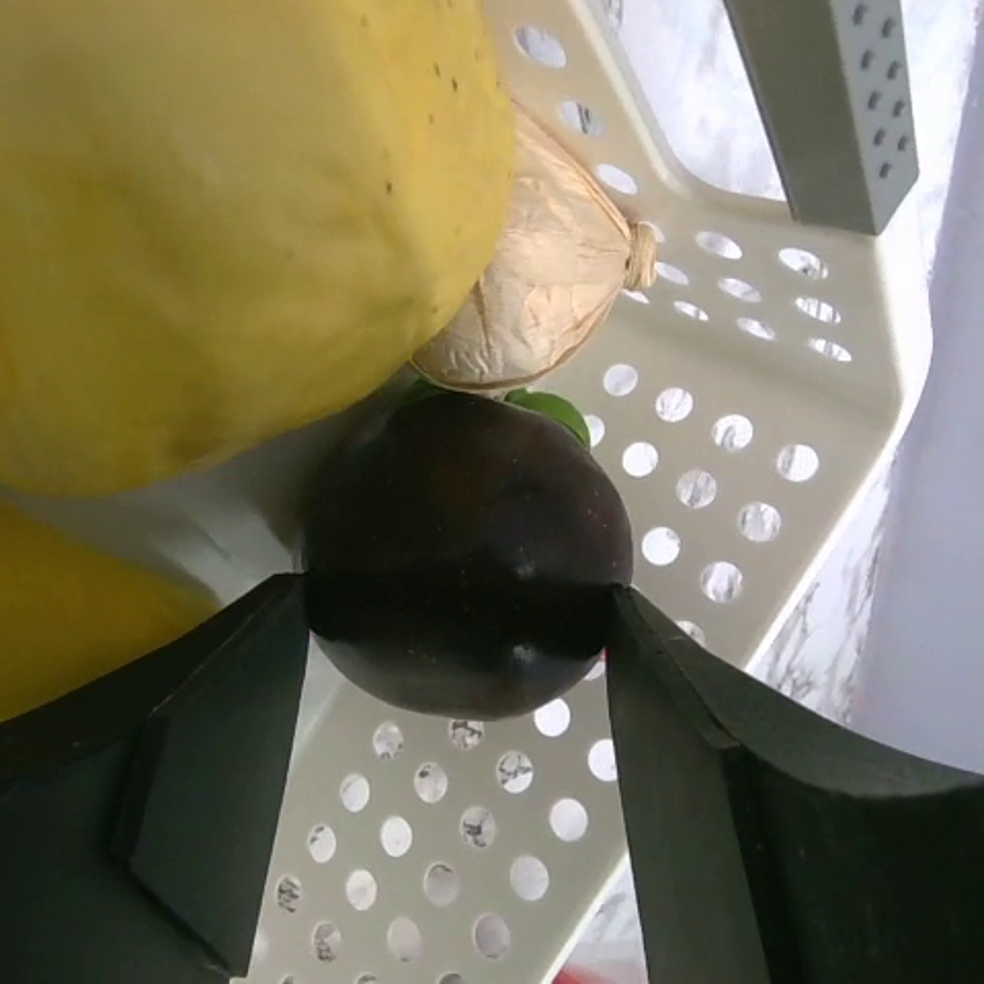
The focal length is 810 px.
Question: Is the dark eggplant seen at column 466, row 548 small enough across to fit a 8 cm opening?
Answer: yes

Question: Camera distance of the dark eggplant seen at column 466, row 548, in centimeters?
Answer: 12.5 cm

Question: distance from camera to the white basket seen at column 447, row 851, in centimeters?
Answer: 17.8 cm

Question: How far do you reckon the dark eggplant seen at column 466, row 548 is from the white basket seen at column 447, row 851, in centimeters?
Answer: 8.8 cm

